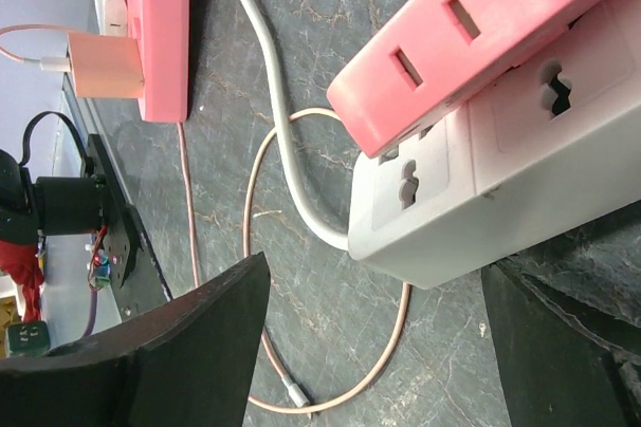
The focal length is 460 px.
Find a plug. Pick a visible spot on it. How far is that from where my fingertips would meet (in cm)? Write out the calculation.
Where the fingertips would meet: pixel (374, 263), depth: about 15.0 cm
Plug: pixel (103, 63), depth: about 31.0 cm
Forward = object depth - fingertip depth = 31.0 - 15.0 = 16.0 cm
Right of the fingertips: about -18.8 cm
Down from the fingertips: about -11.8 cm
Straight-line distance = sqrt(forward^2 + right^2 + down^2) = sqrt(16.0^2 + (-18.8)^2 + (-11.8)^2) = 27.4 cm
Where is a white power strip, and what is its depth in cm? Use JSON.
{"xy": [569, 115], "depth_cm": 9.7}
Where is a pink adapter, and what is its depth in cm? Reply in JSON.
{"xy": [473, 31], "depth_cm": 8.5}
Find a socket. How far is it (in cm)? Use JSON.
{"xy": [161, 31], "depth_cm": 30.3}
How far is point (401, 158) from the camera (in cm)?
13.9
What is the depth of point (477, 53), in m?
0.084
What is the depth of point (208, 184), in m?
0.331
